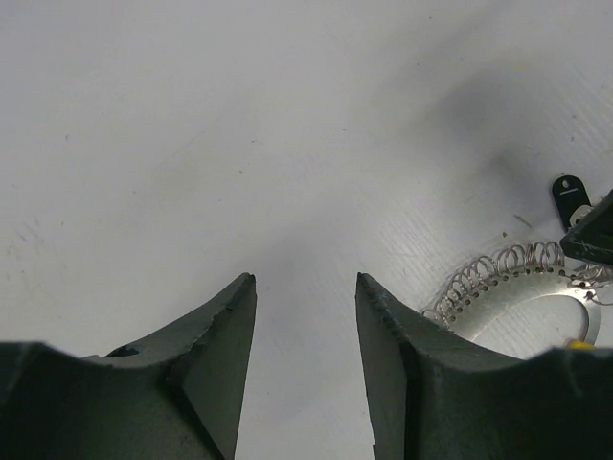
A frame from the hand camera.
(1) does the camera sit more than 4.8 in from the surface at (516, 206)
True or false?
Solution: True.
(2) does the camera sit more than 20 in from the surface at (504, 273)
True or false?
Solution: False.
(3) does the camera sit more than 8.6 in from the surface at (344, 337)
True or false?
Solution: True.
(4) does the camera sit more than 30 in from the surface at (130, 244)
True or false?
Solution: False.
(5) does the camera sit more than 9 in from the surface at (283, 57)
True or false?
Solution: True.
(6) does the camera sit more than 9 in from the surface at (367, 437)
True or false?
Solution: True.
